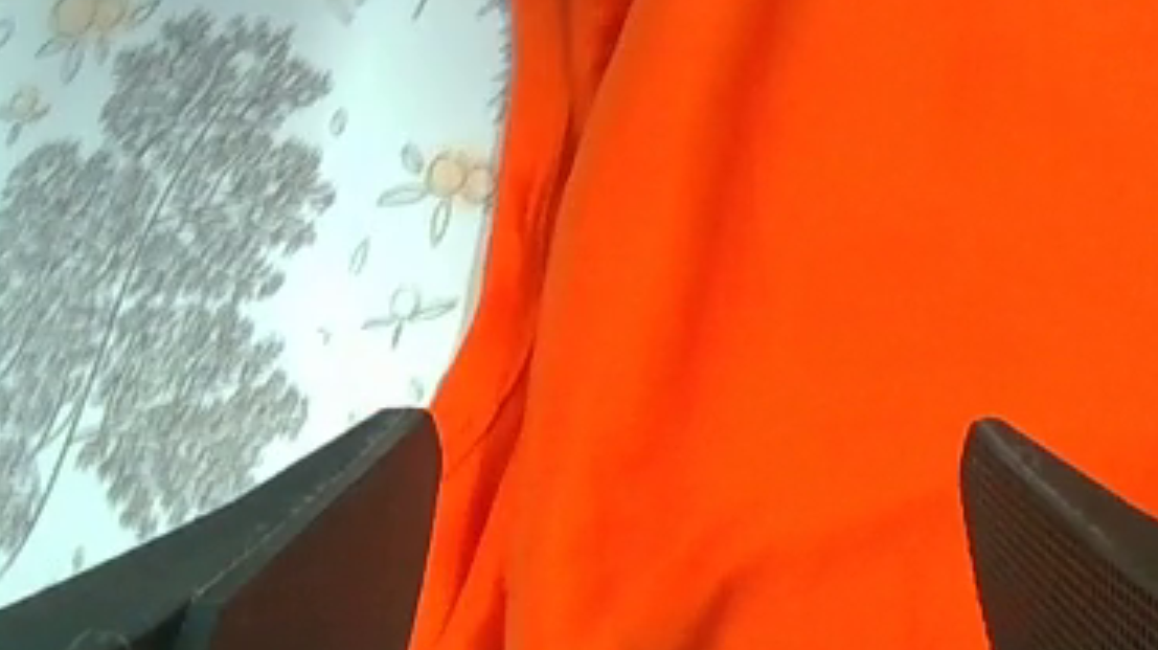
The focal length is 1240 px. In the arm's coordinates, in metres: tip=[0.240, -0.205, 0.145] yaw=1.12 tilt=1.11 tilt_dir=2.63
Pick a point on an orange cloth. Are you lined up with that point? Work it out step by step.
Orange cloth: at (930, 111)
Where the gripper would land, going straight down: (645, 489)
Error right in the picture ≈ 0.058 m
Error up in the picture ≈ 0.078 m
Picture right, in the arm's axes = (cos(yaw), sin(yaw)) = (cos(1.12), sin(1.12)) = (0.436, 0.900)
Picture up, in the arm's axes = (-sin(yaw), cos(yaw)) = (-0.900, 0.436)
Move = error right × picture right + error up × picture up = 0.058 × (0.436, 0.900) + 0.078 × (-0.900, 0.436) = (-0.045, 0.086) m
New position = tip + move = (0.240, -0.205) + (-0.045, 0.086) = (0.195, -0.119) m
Distance to move = √((-0.045)² + 0.086²) = 0.097 m
Lined up (within 0.02 m)? 0.097 ≥ 0.02, so no
